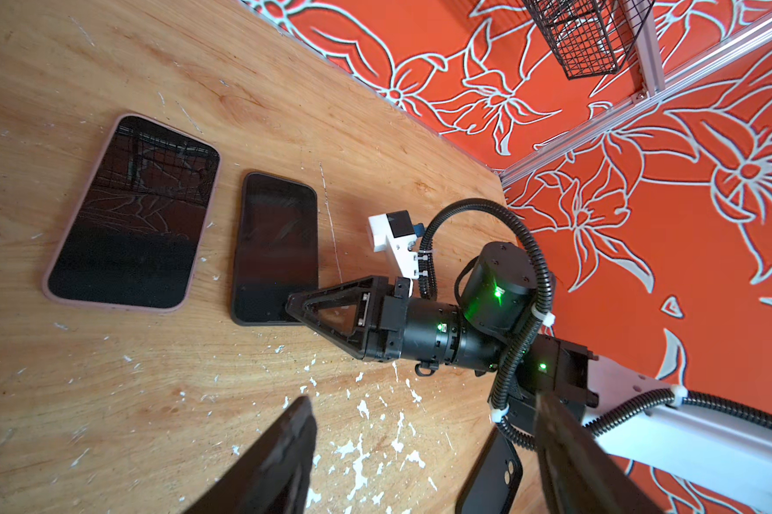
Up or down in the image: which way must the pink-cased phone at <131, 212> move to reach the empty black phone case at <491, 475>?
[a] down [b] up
[a]

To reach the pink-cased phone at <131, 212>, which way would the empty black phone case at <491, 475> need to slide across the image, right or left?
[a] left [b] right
[a]

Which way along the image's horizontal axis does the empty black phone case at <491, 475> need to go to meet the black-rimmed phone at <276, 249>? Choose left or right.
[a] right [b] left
[b]

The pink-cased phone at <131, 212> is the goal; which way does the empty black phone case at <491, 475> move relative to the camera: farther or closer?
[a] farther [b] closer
[b]

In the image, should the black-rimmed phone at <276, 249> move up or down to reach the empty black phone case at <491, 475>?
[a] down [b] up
[a]

